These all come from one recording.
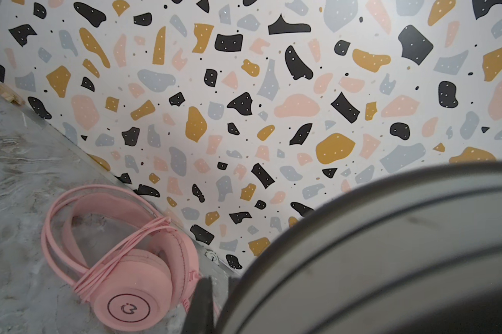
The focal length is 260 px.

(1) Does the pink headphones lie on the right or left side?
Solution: Left
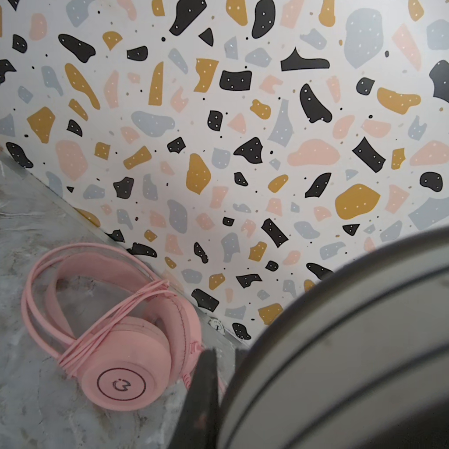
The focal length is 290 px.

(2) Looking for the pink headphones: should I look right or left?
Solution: Left
